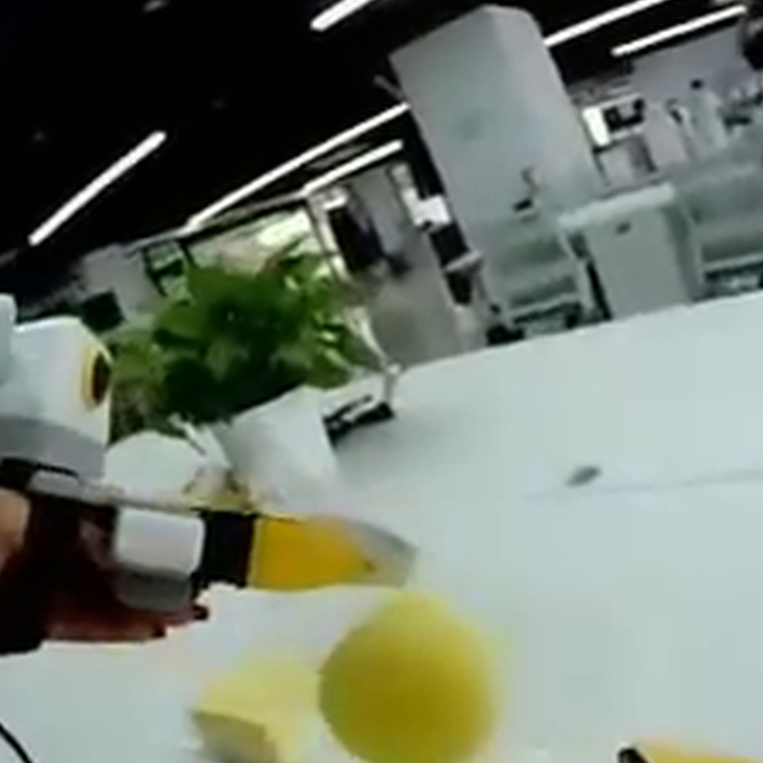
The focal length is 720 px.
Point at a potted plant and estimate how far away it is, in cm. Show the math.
Pixel: (250, 338)
Opposite edges: (211, 431), (338, 280)
Size in the image = √((338 - 211)² + (431 - 280)²) = 197 px
Physical size ≈ 26.2 cm
Depth = focal length · physical size / size in the image = 720 · 26.2 / 197 = 95.8 cm
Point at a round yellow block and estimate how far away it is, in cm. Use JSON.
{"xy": [410, 679], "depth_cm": 25.2}
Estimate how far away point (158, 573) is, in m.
0.26
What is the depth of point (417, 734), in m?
0.25
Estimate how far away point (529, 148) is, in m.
5.07
